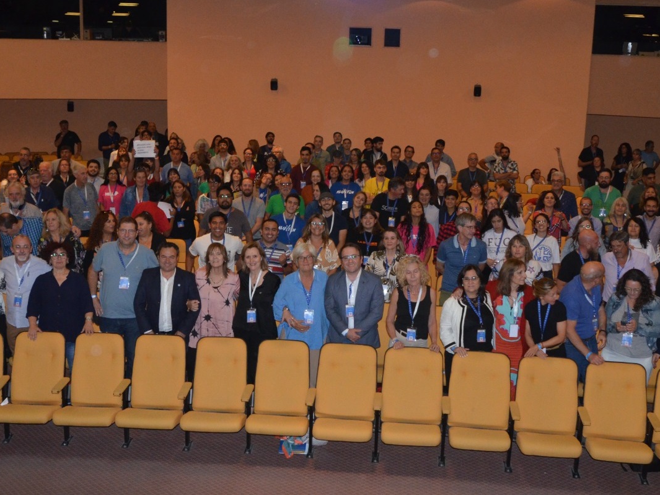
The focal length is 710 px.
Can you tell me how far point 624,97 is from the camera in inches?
505

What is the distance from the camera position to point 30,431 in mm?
5284

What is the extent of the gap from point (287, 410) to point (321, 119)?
839 centimetres

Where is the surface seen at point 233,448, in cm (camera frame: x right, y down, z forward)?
(-70, 145, 510)

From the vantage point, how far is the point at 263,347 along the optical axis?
5165mm

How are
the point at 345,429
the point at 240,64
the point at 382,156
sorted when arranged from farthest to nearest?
1. the point at 240,64
2. the point at 382,156
3. the point at 345,429

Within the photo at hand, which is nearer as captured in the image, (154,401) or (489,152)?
(154,401)

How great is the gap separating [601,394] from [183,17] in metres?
9.93

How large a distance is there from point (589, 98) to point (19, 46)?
10484 mm

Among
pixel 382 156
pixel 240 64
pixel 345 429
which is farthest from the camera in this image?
pixel 240 64

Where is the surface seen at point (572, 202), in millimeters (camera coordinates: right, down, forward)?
(2803, -516, 8235)

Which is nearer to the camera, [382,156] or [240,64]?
[382,156]

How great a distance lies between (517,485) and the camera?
470cm

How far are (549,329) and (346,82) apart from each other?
27.4 ft

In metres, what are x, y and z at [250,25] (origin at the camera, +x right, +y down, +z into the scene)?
(-1.40, -3.87, 12.39)

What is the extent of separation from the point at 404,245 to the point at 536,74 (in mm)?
6795

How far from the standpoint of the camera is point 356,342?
5376 millimetres

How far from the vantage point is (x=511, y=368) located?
525 centimetres

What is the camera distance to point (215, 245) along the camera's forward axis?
534 cm

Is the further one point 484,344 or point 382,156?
point 382,156

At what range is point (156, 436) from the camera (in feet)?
17.3

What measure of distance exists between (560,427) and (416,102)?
858cm

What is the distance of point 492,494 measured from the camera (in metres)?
4.58
